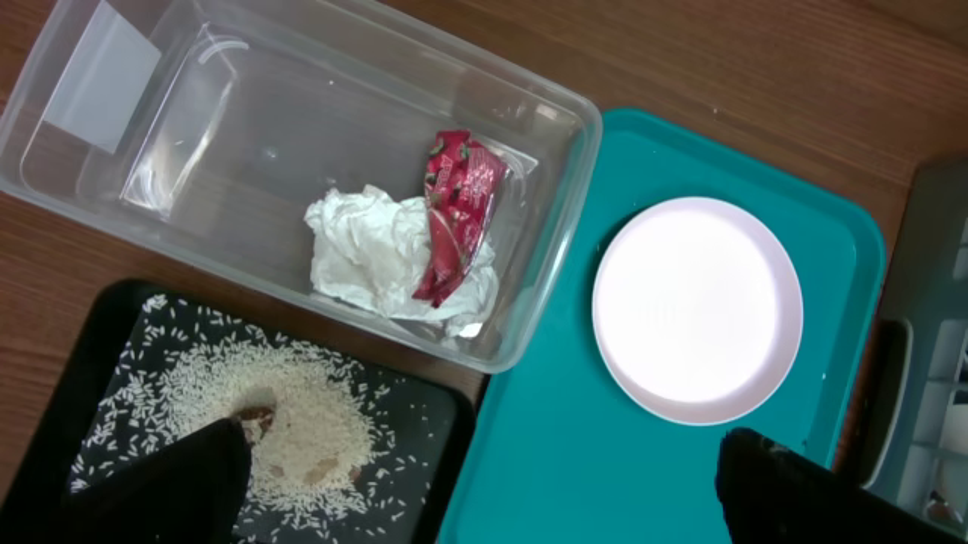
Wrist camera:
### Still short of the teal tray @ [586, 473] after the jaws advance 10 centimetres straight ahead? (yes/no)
Yes.

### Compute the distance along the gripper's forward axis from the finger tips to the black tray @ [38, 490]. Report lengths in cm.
Around 16.4 centimetres.

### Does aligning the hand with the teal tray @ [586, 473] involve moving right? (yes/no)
Yes.

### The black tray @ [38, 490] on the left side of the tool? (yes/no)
Yes.

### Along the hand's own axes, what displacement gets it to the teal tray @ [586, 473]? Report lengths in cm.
Right 8.2 centimetres / down 24.9 centimetres / forward 21.5 centimetres.

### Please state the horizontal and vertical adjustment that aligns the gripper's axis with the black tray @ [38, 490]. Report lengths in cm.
Left 30.8 centimetres / down 21.0 centimetres.

